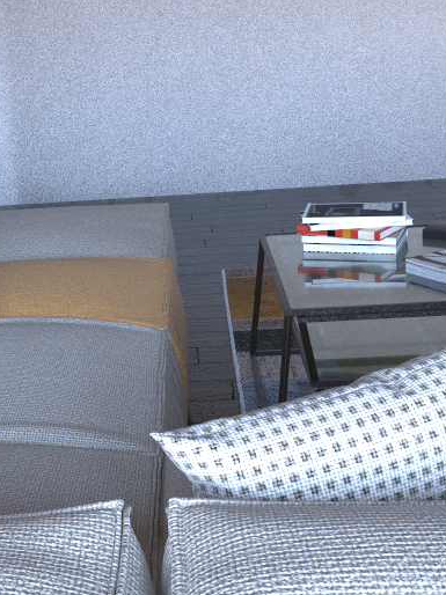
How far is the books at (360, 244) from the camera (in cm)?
279.9
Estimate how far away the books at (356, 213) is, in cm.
277.8
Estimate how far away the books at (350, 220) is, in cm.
278.2
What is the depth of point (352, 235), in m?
2.784
